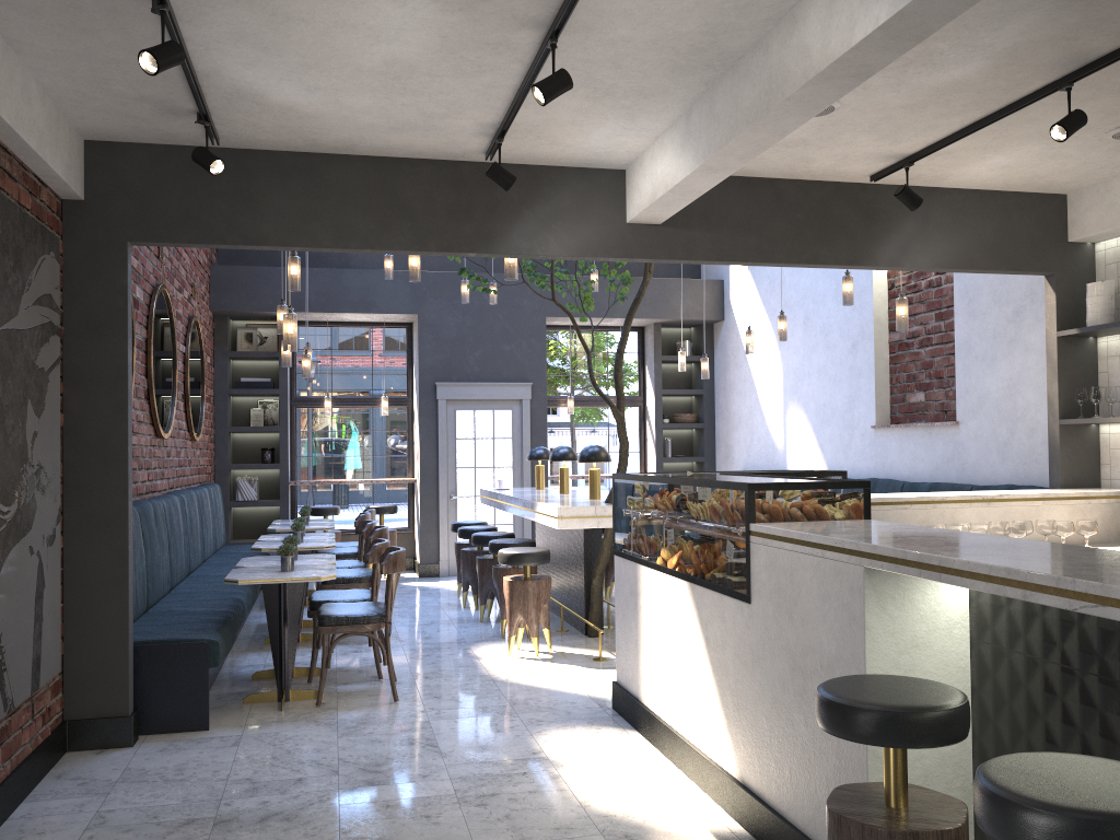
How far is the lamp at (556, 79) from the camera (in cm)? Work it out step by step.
Opposite edges: (550, 44), (571, 88)
Actual span ≈ 18.3 cm
Apparent span = sqrt((571 - 550)^2 + (88 - 44)^2) = 49 px
Focal length ≈ 970 px
Depth = focal length * actual span / apparent span = 970 * 18.3 / 49 = 362.3 cm
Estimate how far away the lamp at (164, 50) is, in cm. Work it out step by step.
Opposite edges: (159, 9), (183, 62)
Actual span ≈ 20.0 cm
Apparent span = sqrt((183 - 159)^2 + (62 - 9)^2) = 58 px
Depth = focal length * actual span / apparent span = 970 * 20.0 / 58 = 334.5 cm
